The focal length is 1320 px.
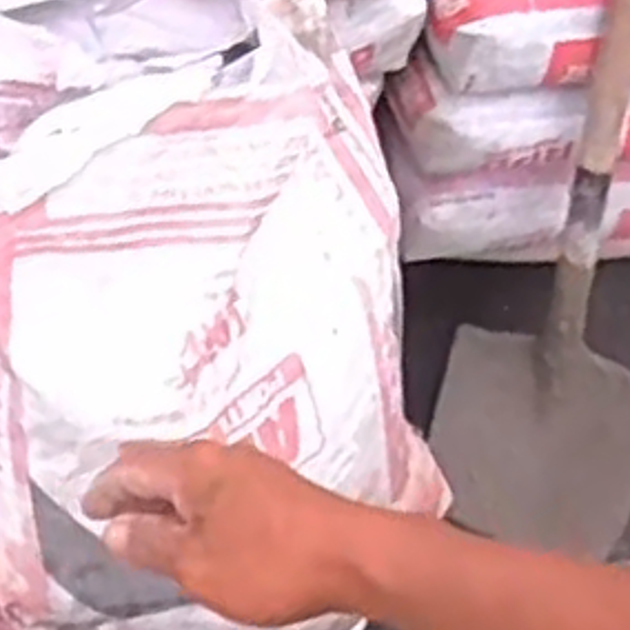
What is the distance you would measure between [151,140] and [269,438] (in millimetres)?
263

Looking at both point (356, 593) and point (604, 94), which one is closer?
point (356, 593)

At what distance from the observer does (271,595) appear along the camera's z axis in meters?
0.536

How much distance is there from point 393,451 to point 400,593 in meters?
0.601

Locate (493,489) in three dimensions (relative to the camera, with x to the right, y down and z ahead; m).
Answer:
(0.175, 0.170, 1.370)

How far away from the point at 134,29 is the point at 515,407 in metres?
0.545

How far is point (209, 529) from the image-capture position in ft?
1.798

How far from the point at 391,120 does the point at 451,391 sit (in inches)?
11.23

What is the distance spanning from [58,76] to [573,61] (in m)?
0.474

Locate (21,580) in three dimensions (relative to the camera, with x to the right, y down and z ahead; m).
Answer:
(-0.228, 0.205, 1.038)

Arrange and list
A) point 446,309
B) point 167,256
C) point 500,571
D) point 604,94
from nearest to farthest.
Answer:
1. point 500,571
2. point 167,256
3. point 604,94
4. point 446,309

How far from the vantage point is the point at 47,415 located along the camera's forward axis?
908 mm

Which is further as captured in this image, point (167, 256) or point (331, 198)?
point (331, 198)

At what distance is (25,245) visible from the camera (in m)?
0.833

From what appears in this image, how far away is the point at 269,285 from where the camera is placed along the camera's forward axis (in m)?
0.983

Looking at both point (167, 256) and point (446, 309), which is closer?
point (167, 256)

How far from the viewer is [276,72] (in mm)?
913

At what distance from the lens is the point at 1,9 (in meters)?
1.000

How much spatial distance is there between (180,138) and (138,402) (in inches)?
7.24

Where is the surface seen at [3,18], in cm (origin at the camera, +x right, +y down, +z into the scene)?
(-23.7, -22.4, 97.4)

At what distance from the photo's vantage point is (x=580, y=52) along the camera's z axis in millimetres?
1189

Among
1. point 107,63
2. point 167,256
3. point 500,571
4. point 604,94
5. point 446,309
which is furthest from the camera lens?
point 446,309

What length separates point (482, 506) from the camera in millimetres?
1379
